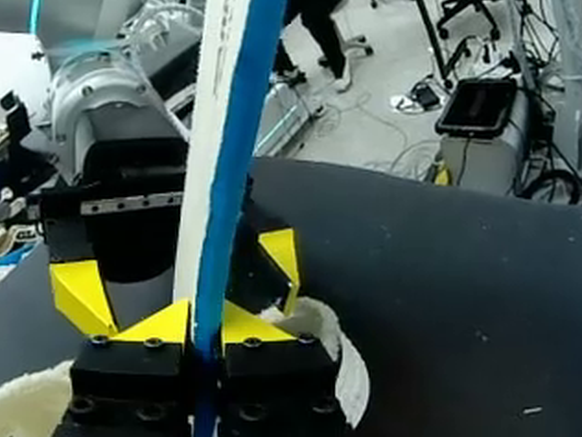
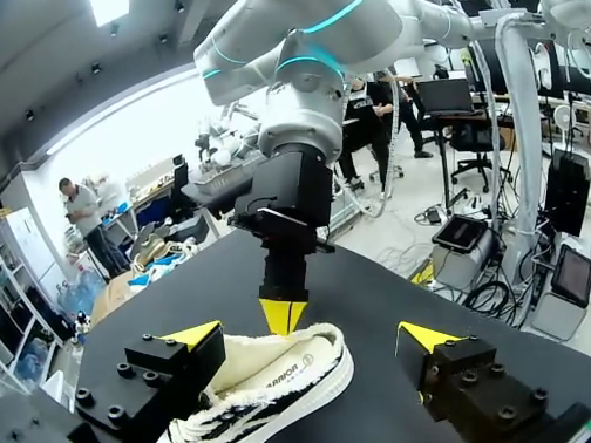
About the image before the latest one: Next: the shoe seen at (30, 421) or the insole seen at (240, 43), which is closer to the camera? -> the insole
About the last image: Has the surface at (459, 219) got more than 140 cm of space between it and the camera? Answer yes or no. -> no
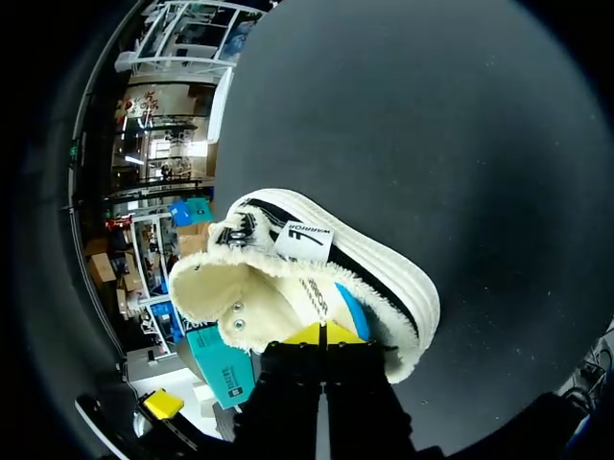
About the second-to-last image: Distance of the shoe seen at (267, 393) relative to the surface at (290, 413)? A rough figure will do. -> ~6 cm
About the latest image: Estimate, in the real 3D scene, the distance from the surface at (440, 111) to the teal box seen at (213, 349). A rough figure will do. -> ~54 cm
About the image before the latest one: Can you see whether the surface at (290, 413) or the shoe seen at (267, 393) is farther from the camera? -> the surface at (290, 413)
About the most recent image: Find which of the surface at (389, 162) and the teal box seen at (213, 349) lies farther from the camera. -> the teal box seen at (213, 349)
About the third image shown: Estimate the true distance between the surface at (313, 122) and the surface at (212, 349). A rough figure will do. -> ~48 cm
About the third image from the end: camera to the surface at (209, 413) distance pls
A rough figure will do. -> ~10 cm
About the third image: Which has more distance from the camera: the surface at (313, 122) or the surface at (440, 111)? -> the surface at (313, 122)
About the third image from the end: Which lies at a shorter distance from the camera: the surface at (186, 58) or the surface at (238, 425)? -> the surface at (238, 425)
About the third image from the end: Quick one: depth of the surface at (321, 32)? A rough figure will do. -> ~215 cm
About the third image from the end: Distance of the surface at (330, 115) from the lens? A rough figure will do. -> ~207 cm
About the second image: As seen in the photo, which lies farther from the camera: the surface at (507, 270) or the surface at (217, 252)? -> the surface at (507, 270)
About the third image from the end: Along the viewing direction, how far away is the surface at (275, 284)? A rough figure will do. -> ~16 cm
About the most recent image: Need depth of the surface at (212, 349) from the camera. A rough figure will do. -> ~37 cm
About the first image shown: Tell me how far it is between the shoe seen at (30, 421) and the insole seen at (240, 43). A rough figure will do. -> ~16 cm
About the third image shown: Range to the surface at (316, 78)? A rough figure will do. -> ~16 cm
